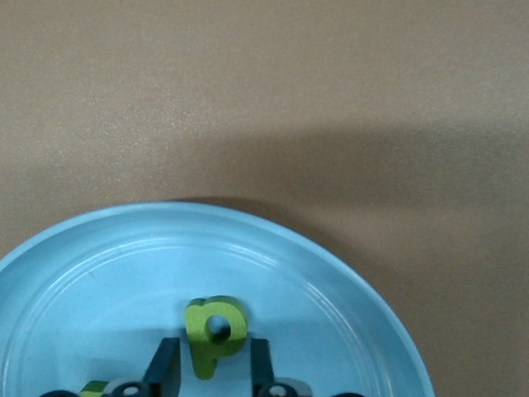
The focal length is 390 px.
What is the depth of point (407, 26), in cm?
14.2
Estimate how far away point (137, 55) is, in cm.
15.2
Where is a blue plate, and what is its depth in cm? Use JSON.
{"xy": [77, 308], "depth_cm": 16.7}
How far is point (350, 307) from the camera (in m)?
0.15
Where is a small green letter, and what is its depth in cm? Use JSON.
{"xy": [209, 347], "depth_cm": 15.4}
